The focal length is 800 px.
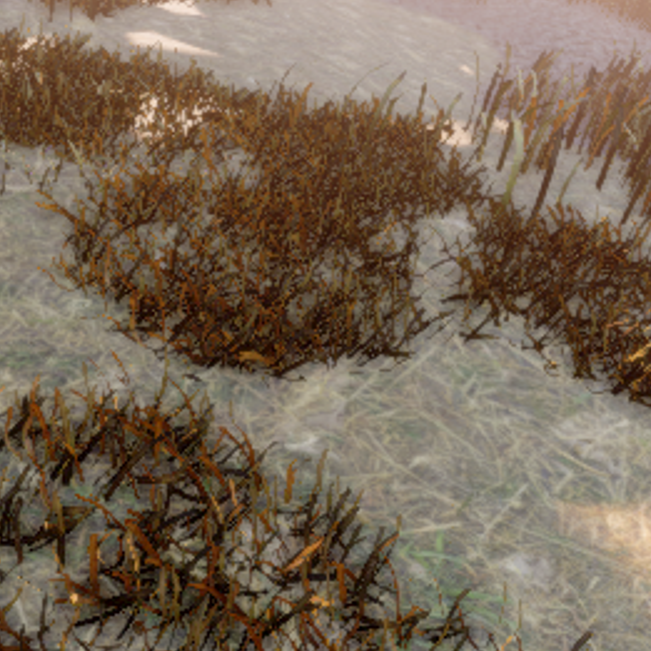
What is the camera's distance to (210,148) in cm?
717

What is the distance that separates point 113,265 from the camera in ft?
17.7

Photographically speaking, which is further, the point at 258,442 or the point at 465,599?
the point at 258,442

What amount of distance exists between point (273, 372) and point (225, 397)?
0.41 m

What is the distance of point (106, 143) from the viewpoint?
23.9 ft

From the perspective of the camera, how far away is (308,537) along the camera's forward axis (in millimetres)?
3612

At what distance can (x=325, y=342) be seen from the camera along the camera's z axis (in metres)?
5.36

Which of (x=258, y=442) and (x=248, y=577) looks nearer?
(x=248, y=577)

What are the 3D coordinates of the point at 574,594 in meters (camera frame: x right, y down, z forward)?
(1.20, 1.29, 4.09)

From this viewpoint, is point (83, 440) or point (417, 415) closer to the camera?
point (83, 440)

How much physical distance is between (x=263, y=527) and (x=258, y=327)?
1.43 meters

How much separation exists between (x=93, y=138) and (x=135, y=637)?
483 centimetres

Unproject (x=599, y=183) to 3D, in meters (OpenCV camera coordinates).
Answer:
(3.25, -1.74, 9.53)

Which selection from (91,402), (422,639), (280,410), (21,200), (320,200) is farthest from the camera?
(320,200)

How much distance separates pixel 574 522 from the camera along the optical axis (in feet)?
14.8

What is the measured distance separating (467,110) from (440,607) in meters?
9.28

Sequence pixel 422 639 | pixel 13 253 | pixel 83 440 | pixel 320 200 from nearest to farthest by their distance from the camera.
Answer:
pixel 422 639
pixel 83 440
pixel 13 253
pixel 320 200

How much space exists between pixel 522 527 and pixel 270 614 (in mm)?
1579

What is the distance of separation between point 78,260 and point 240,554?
2690mm

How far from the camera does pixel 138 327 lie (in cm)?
487

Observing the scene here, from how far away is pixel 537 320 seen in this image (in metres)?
6.27

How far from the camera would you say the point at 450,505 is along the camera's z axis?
4403mm

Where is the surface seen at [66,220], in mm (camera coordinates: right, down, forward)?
(-1995, -822, 5981)
